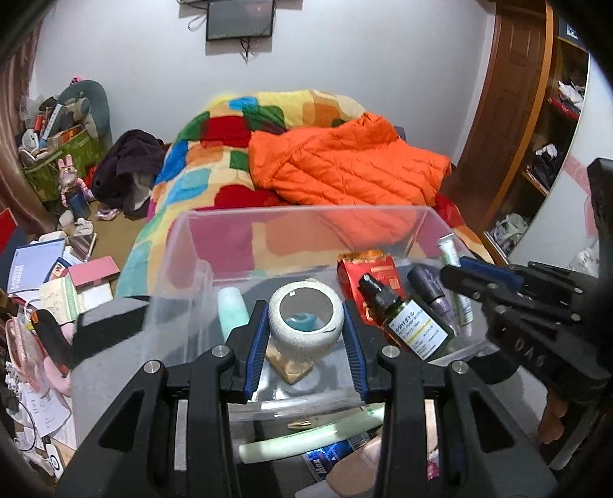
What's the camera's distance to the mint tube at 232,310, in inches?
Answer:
The mint tube at 232,310 sits about 7.4 inches away.
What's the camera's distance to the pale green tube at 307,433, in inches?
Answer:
The pale green tube at 307,433 sits about 4.7 inches away.
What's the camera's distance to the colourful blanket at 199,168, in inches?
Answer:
The colourful blanket at 199,168 sits about 21.5 inches away.
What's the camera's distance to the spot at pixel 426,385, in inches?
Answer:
The spot at pixel 426,385 sits about 2.4 inches away.
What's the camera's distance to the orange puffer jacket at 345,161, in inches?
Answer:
The orange puffer jacket at 345,161 sits about 19.1 inches away.
